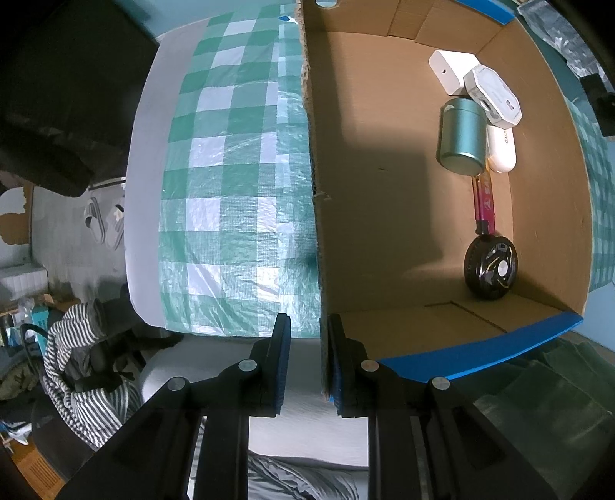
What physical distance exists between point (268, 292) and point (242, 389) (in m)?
0.12

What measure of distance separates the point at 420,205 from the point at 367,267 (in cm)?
7.1

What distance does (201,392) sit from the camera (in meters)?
0.07

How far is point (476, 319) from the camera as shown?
134 millimetres

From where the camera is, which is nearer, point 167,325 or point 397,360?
point 397,360

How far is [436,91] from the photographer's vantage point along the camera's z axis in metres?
0.16

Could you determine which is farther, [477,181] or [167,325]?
[167,325]

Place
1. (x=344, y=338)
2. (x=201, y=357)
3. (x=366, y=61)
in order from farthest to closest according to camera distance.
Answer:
(x=201, y=357), (x=366, y=61), (x=344, y=338)

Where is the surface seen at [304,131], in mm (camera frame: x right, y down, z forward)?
(-2, -105, 175)

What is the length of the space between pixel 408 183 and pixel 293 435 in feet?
1.81

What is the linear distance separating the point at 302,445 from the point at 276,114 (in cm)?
63.3

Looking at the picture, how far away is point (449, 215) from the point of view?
17.8 cm

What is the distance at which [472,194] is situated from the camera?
6.89 inches

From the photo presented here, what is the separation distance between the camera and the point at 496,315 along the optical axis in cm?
12.9

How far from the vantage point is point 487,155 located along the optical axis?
6.35 inches

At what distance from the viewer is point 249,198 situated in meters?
0.18

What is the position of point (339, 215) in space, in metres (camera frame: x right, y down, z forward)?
(0.027, -0.033, 0.182)
